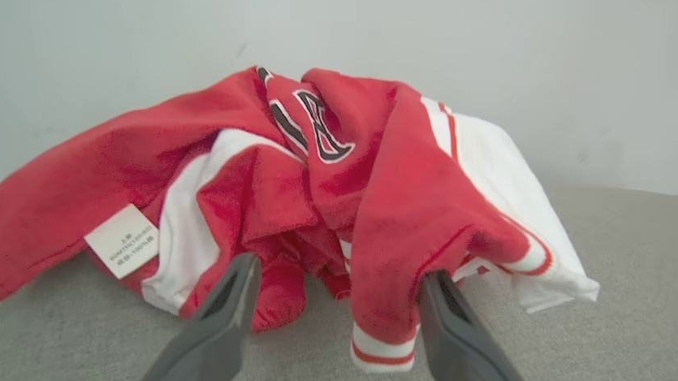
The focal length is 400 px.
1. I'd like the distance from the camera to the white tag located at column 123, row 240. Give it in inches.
6.8 in
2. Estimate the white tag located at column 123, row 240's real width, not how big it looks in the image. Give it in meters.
0.026 m
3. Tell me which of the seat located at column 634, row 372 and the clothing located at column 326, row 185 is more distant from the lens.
the seat
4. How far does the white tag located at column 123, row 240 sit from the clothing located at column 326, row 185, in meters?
0.094 m
